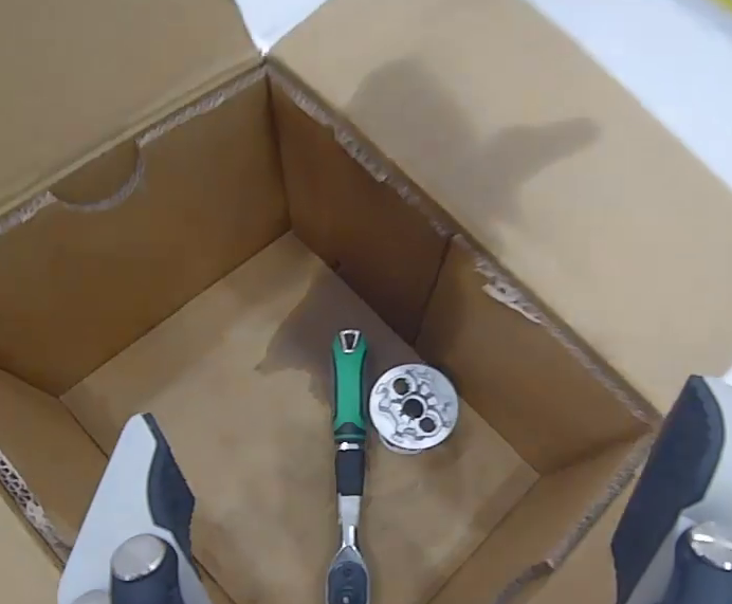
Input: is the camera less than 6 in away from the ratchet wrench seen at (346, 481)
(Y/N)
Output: N
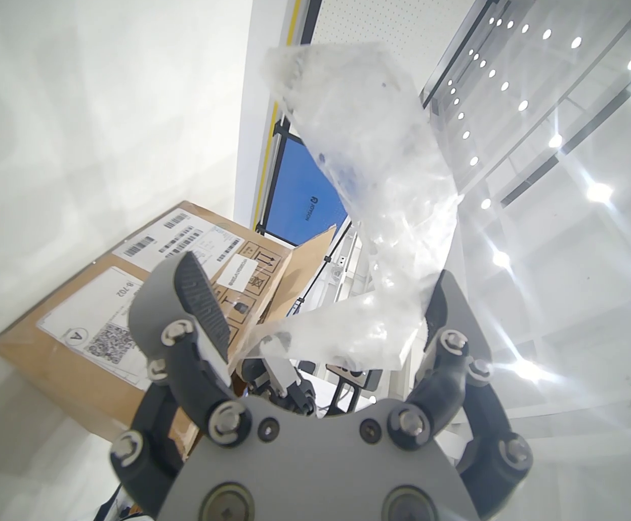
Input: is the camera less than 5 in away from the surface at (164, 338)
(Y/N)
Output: Y
